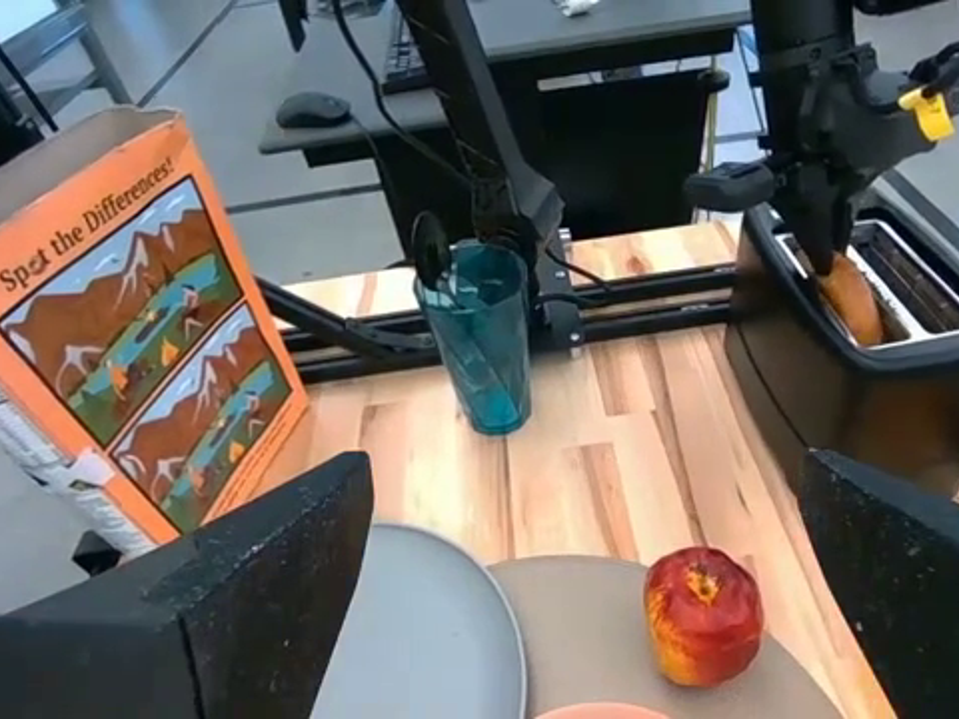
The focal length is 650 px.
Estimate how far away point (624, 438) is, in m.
0.580
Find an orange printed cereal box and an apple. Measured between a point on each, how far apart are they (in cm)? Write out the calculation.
Orange printed cereal box: pixel (86, 328), depth ≈ 41.0 cm
Apple: pixel (704, 610), depth ≈ 37.7 cm
Difference in the image plane ≈ 42.0 cm
Depth difference = 41.0 - 37.7 = 3.3 cm
Straight-line distance = sqrt(difference in the image plane^2 + depth difference^2) = sqrt(42.0^2 + 3.3^2) = 42.1 cm
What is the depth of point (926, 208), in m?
2.208
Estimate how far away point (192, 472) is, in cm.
51.1
